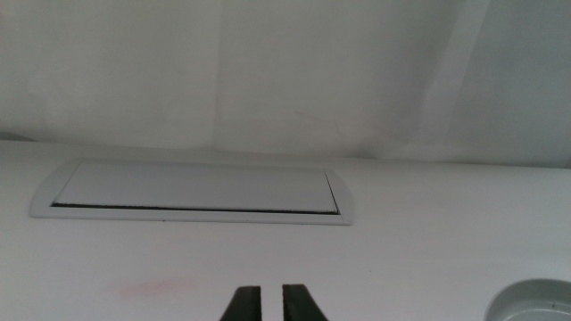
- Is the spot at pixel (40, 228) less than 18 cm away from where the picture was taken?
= no
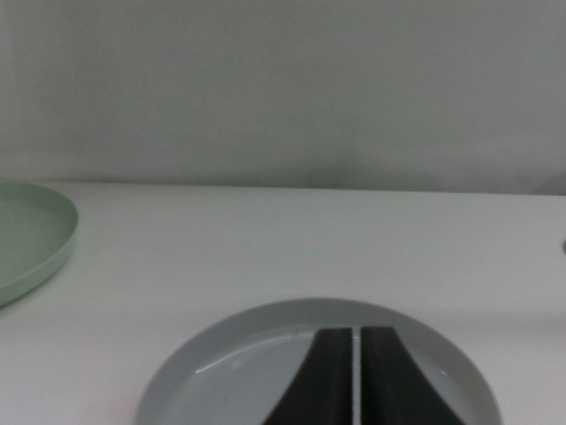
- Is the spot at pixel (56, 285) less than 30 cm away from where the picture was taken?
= no
